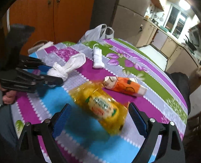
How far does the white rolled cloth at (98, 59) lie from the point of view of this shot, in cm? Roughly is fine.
The camera is 21 centimeters from the white rolled cloth at (98, 59).
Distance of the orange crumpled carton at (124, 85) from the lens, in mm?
The camera is 152 millimeters from the orange crumpled carton at (124, 85).
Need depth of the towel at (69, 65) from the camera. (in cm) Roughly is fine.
I'd estimate 15 centimeters.
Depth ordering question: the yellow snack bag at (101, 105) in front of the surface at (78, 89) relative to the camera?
Yes.
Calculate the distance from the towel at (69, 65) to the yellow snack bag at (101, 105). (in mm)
My estimate is 102 millimeters.
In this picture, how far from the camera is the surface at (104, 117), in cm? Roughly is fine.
I'd say 12 centimeters.
